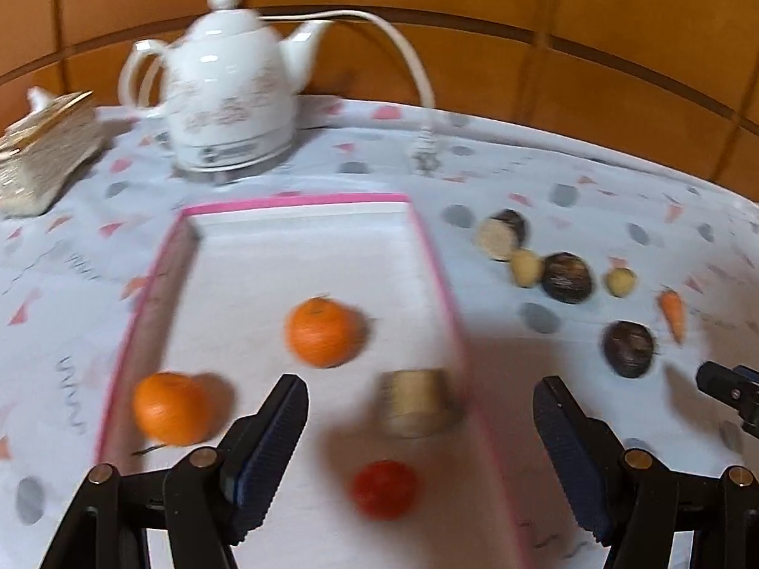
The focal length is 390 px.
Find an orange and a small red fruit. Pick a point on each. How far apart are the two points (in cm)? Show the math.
Orange: at (324, 333), depth ≈ 19.3 cm
Small red fruit: at (386, 488), depth ≈ 14.5 cm
Offset in the image plane ≈ 7.0 cm
Depth offset = 19.3 - 14.5 = 4.8 cm
Straight-line distance = √(offset in the image plane² + depth offset²) = √(7.0² + 4.8²) = 8.5 cm
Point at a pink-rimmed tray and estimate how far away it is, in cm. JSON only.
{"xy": [381, 273], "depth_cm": 27.4}
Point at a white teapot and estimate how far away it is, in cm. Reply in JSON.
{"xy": [229, 91], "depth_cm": 29.8}
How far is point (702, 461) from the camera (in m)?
0.18
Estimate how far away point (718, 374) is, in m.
0.17
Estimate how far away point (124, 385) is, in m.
0.16
